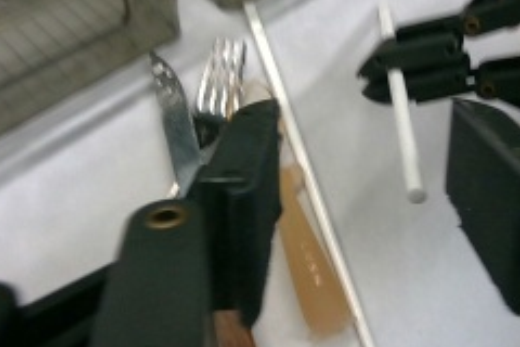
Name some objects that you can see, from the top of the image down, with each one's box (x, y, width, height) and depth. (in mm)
1. metal fork: [195, 37, 50, 110], 261 mm
2. metal knife: [150, 52, 52, 145], 229 mm
3. wooden spatula: [277, 163, 74, 175], 186 mm

